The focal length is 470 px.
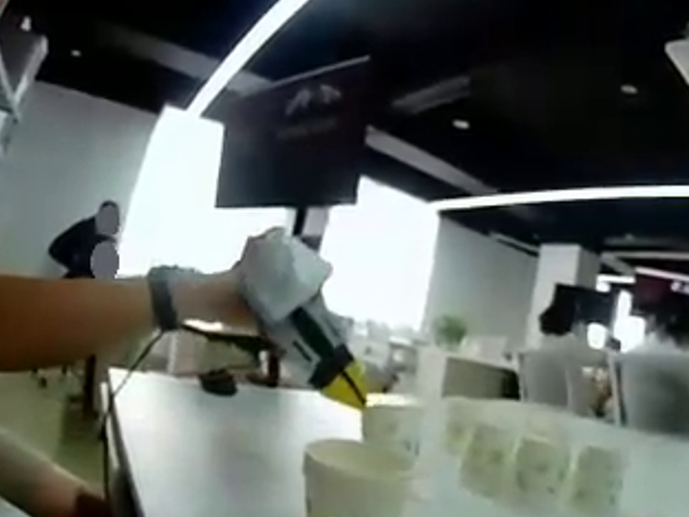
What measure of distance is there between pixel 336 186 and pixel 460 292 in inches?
207.54

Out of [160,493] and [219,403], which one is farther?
[219,403]

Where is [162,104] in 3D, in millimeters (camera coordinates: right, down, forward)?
(-2121, -1719, 4814)

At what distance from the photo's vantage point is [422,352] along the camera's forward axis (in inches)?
172.94

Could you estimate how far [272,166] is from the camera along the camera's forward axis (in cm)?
122.4

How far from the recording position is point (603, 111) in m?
3.134

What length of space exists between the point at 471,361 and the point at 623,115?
8.476 feet

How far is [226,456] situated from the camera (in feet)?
1.638

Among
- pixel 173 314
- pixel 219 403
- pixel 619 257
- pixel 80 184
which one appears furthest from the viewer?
pixel 619 257

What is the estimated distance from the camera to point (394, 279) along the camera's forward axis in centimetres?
578.0

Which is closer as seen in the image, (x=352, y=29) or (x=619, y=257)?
(x=352, y=29)

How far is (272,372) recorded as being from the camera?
124.0 centimetres

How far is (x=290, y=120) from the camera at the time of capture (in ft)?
3.881

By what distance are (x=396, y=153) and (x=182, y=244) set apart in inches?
98.67

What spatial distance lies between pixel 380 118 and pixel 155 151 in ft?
8.137

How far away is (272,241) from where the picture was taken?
401 millimetres

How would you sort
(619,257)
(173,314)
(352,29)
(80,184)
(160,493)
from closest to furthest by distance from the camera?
1. (160,493)
2. (173,314)
3. (352,29)
4. (80,184)
5. (619,257)

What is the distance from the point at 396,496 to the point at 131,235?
5003mm

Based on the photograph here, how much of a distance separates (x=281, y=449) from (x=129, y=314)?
0.261m

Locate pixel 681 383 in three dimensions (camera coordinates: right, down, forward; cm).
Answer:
(107.1, 39.2, 118.7)

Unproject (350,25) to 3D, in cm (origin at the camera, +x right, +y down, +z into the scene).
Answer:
(-5.5, -176.7, 327.7)

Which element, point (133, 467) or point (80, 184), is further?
point (80, 184)

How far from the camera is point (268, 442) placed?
58.2 cm
